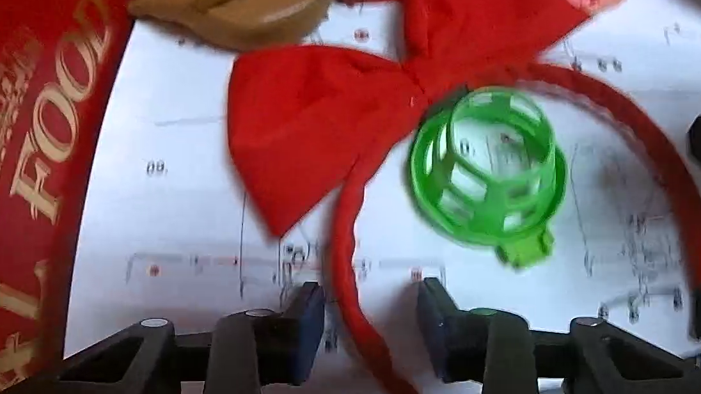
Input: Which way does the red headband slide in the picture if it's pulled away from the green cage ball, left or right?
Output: right
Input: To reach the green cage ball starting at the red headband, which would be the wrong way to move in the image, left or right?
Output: right
